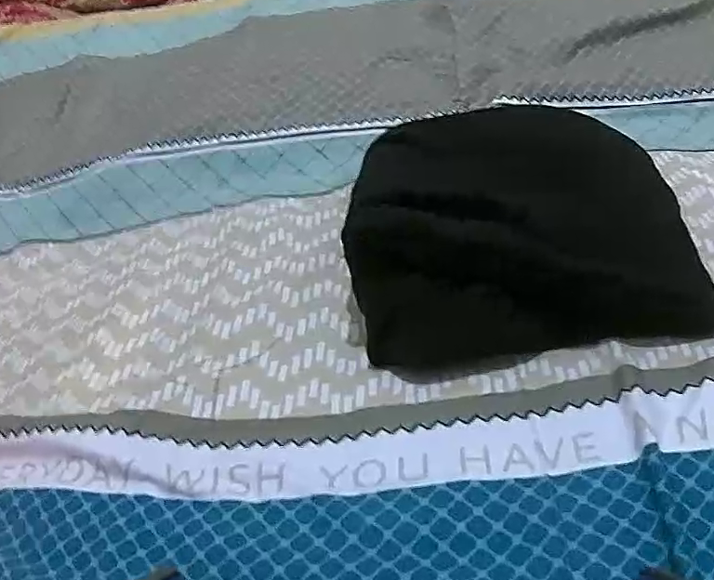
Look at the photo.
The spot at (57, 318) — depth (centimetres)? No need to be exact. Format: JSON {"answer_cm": 48}
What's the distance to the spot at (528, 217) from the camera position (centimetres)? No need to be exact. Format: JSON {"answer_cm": 35}
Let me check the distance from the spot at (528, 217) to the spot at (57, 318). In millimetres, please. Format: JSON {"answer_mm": 343}
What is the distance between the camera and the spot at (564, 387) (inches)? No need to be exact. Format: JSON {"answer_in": 13}
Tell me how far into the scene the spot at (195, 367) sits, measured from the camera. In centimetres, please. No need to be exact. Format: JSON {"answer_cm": 39}
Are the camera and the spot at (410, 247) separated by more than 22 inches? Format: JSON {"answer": false}
